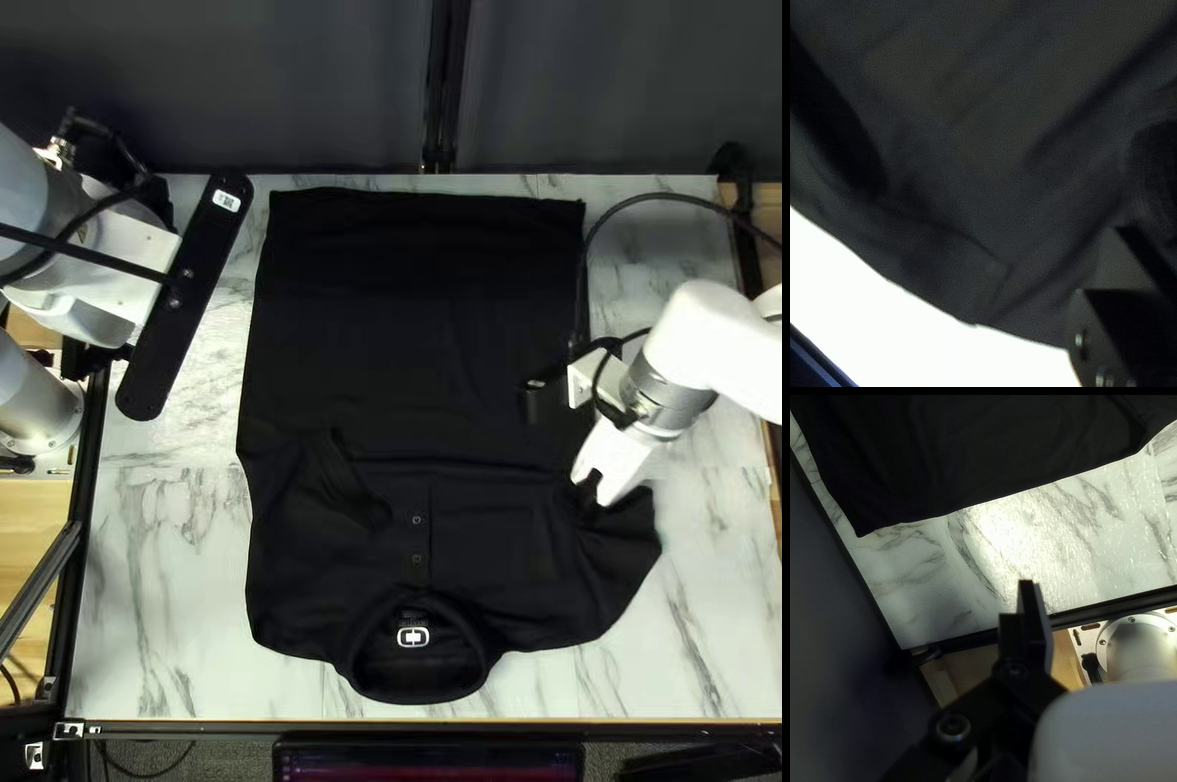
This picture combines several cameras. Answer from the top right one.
**If you stretched a string from pixel [1005, 300] straight to pixel [1042, 43], how long would it be in mm? Tell me briefly.**
Straight line: 100 millimeters.

**How far does the camera sit from pixel [950, 360] in mm? Tell me briefly.**
The camera is 355 millimeters from pixel [950, 360].

**Is pixel [813, 16] less than 450 millimeters out from the lens? (yes/no)**
Yes.

**Report the depth value at pixel [1005, 300]. Answer in mm. Tell me briefly.**
Approximately 312 millimeters.

**Pixel [1076, 192]: more than 390 millimeters from the lens or not? (yes/no)**
No.

**Roughly how far is pixel [955, 37] from pixel [813, 16] in the actual scene in mm? Tell me briefly.**
I'd say 51 millimeters.

**How far from the camera would you say pixel [955, 37] is in mm? Tell me briefly.**
Pixel [955, 37] sits about 266 millimeters away.

**Pixel [1076, 192] from pixel [950, 360], distance in mm? Tell me briefly.**
Approximately 113 millimeters.

